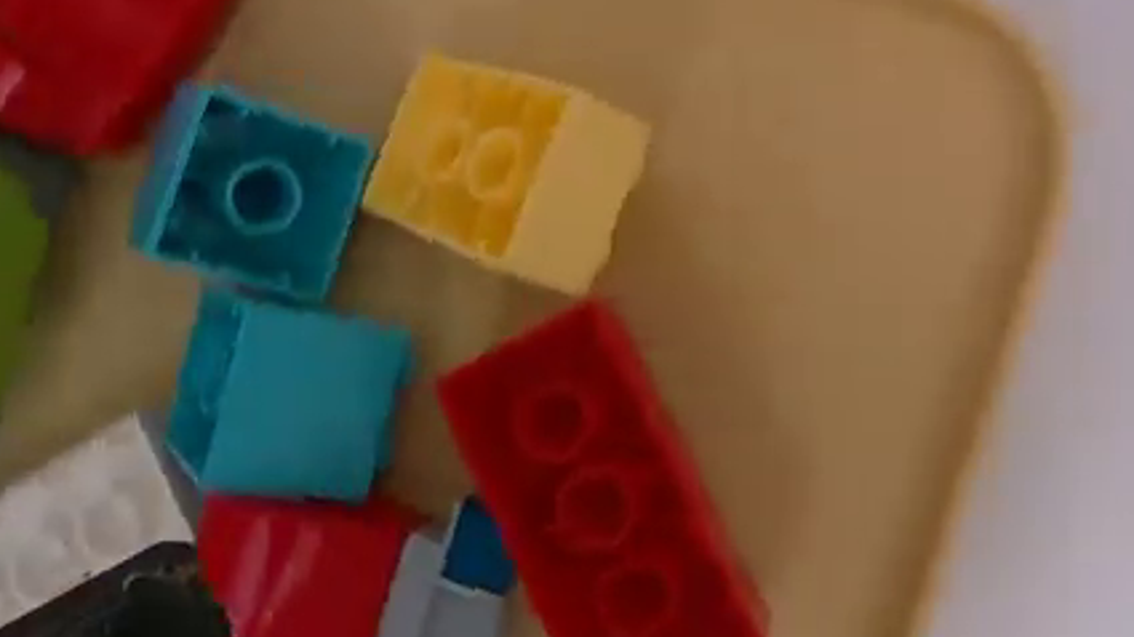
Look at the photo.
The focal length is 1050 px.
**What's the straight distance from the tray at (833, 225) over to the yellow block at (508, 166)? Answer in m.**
around 0.061 meters

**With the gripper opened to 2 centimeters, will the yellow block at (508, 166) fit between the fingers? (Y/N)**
N

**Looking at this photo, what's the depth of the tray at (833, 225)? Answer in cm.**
around 19.6 centimeters

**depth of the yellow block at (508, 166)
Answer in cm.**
around 18.3 centimeters

